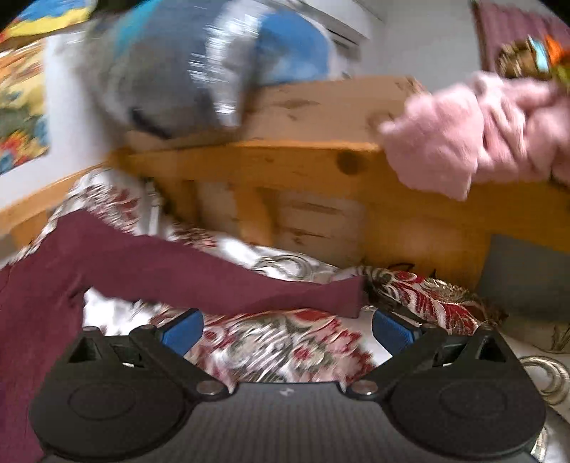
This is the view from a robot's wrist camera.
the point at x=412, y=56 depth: 1216 mm
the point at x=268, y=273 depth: 304 mm
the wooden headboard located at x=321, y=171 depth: 227 mm
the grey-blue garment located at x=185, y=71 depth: 188 mm
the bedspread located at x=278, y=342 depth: 167 mm
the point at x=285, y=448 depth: 38 mm
